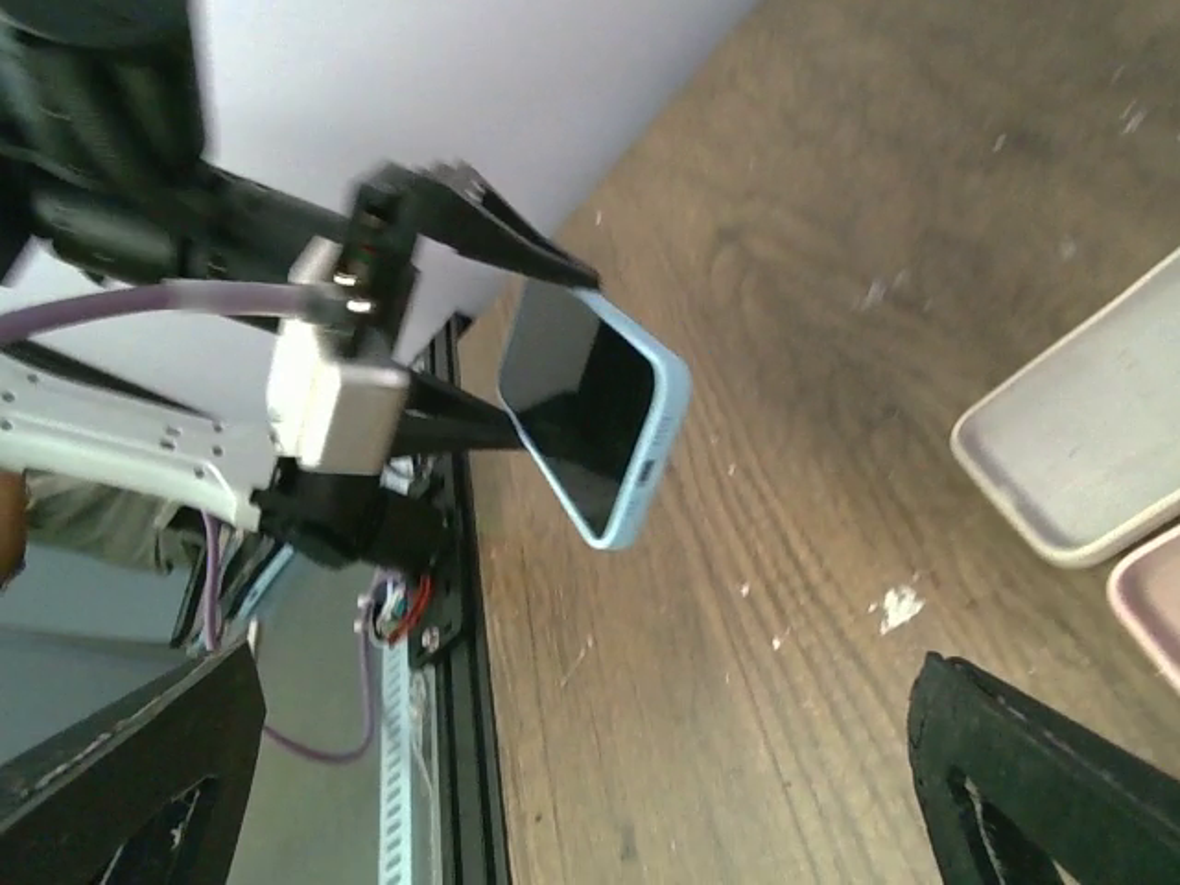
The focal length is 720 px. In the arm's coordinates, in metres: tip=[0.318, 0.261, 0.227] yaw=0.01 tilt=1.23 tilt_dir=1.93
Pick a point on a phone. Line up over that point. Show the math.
Phone: pixel (596, 395)
Spot straight below the gripper: (1082, 867)
Error right in the picture ≈ -0.077 m
Error up in the picture ≈ 0.151 m
Picture right, in the arm's axes = (cos(yaw), sin(yaw)) = (cos(0.01), sin(0.01)) = (1.000, 0.010)
Picture up, in the arm's axes = (-sin(yaw), cos(yaw)) = (-0.010, 1.000)
Move = error right × picture right + error up × picture up = -0.077 × (1.000, 0.010) + 0.151 × (-0.010, 1.000) = (-0.079, 0.150) m
Target = tip + move = (0.318, 0.261) + (-0.079, 0.150) = (0.239, 0.411) m
Distance to move = √((-0.079)² + 0.150²) = 0.170 m
Lined up before moving (within 0.02 m)? 0.170 ≥ 0.02, so no
